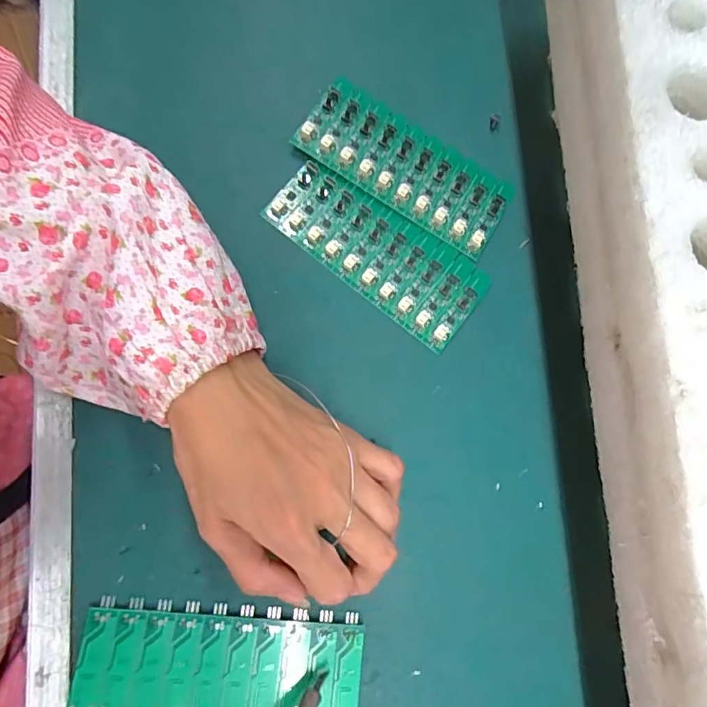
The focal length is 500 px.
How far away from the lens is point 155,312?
0.746ft

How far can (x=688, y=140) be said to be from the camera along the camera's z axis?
0.692 feet

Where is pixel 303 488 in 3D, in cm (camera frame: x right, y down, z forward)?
(-2.2, 6.0, 22.1)

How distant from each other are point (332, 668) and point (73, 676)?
0.411ft

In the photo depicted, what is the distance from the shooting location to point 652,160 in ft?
0.684

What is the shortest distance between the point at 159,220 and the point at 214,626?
0.206 metres

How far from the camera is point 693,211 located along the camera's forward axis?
0.678 feet

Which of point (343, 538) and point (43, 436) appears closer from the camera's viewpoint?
point (343, 538)

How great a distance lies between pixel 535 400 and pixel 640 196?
0.137 m

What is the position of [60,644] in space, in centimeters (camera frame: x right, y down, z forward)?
(-14.5, 14.5, 25.2)

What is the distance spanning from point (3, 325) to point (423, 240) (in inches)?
41.32

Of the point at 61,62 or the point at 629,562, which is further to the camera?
the point at 61,62

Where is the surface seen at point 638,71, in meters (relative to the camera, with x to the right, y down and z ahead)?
(0.123, -0.121, 0.215)

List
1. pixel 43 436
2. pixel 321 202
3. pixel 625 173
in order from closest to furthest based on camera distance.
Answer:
pixel 625 173, pixel 43 436, pixel 321 202

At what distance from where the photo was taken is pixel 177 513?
27.5 centimetres

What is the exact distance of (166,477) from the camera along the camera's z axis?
0.909 ft

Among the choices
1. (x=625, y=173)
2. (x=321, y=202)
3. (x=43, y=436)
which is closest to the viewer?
(x=625, y=173)

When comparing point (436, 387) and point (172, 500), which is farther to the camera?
point (436, 387)

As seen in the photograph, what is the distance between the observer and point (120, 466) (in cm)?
27.5

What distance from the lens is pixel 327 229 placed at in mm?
315

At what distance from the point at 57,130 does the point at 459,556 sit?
31.0 cm

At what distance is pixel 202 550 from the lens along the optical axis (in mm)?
273

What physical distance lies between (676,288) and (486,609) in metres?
0.200
